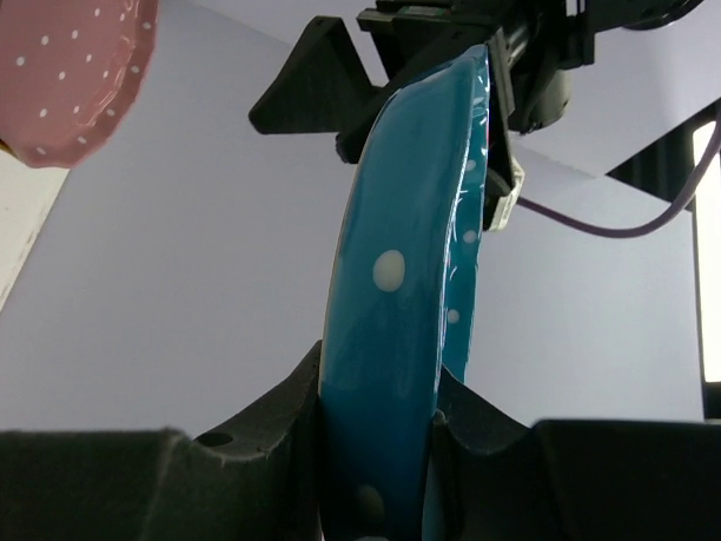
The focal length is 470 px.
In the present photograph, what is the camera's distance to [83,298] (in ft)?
2.00

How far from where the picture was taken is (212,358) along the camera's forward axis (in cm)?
63.6

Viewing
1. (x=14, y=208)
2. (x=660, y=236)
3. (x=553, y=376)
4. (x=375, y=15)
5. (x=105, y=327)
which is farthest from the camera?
(x=660, y=236)

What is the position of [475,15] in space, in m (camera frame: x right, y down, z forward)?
(0.052, -0.116, 0.210)

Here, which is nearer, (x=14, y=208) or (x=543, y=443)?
(x=543, y=443)

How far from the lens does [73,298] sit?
1.989 feet

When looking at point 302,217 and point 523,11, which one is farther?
point 302,217

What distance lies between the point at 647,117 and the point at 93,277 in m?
0.93

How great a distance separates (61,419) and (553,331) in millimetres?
759

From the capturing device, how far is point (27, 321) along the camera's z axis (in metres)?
0.58

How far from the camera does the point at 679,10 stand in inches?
9.46

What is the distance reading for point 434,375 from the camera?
85mm

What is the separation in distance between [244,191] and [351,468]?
26.47 inches

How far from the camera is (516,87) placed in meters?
0.30

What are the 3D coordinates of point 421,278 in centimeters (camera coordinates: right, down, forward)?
(1.1, 0.2, 8.5)

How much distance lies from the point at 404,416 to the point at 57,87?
15.47 inches

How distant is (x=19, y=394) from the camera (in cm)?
56.0

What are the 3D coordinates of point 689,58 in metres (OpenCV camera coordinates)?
(0.502, -0.323, 0.689)

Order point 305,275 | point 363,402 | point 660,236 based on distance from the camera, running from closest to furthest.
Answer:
point 363,402, point 305,275, point 660,236

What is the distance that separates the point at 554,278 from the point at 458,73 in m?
0.84

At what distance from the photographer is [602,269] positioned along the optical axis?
90.3 centimetres

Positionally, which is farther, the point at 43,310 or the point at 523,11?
the point at 43,310

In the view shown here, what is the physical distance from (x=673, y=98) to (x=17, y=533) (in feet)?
3.17
